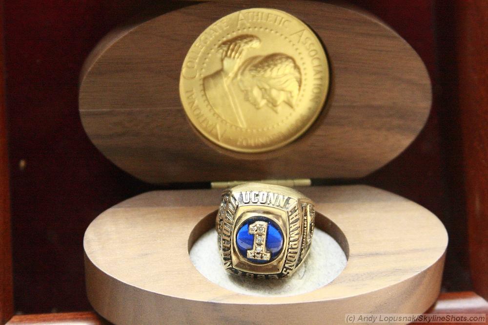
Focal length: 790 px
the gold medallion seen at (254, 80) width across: 44 mm.
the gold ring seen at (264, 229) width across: 25 mm.
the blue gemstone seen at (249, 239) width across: 12 mm.
